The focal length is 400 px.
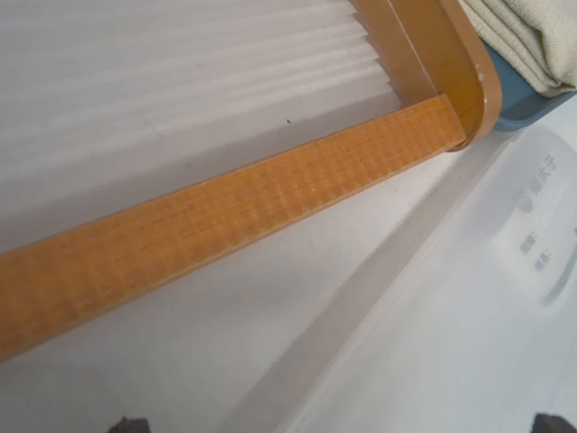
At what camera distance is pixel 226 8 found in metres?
0.151

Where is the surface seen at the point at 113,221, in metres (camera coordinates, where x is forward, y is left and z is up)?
(0.100, 0.041, -0.001)

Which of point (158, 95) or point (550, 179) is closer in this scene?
point (158, 95)

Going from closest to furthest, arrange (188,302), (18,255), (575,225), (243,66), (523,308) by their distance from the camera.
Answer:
(18,255) < (188,302) < (243,66) < (523,308) < (575,225)

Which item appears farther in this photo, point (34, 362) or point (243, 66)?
point (243, 66)

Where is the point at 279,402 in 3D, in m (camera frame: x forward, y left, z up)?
(0.127, 0.002, -0.053)

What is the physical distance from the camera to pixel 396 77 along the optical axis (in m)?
0.176

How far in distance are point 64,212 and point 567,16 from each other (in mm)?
258

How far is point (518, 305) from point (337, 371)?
0.095 meters

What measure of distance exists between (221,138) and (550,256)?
0.543 feet

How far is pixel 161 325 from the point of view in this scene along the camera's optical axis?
121mm

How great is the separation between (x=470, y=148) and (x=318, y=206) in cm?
10.5

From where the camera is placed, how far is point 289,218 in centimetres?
11.8

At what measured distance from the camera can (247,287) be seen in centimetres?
13.4

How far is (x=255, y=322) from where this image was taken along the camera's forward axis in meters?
0.131

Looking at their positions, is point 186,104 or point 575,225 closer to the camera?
point 186,104

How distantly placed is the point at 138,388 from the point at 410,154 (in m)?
0.111

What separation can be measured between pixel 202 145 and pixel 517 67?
0.598 feet

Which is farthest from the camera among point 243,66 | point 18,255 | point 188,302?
point 243,66

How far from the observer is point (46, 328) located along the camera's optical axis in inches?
3.56

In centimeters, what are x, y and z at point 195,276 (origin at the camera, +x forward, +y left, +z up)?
(12.9, 2.8, -1.8)

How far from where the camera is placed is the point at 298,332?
136 millimetres

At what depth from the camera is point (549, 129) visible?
0.710 ft
